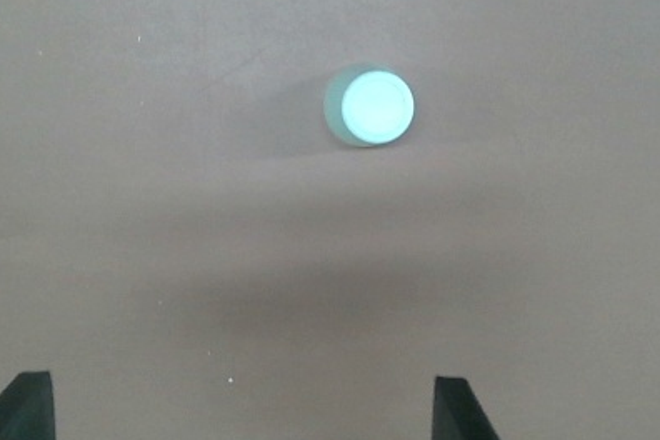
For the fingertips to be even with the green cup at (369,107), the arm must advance 34.4 cm.
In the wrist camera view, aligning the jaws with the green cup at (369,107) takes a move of 7.3 cm right and 5.9 cm up.
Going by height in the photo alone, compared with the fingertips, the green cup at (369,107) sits higher.
